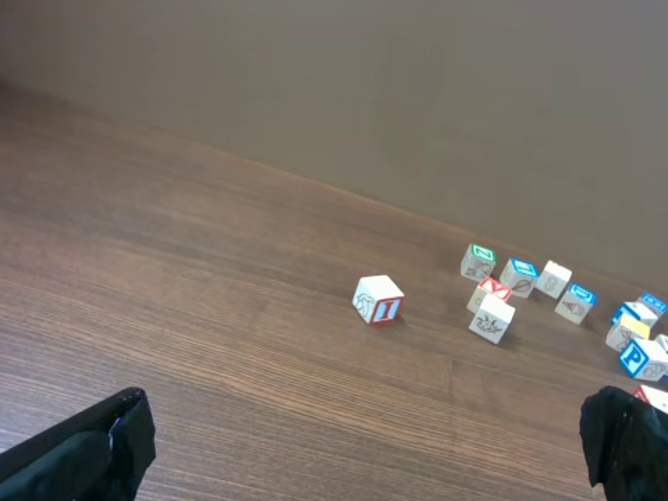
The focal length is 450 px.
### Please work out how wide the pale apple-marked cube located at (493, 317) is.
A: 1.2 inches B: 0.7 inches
A

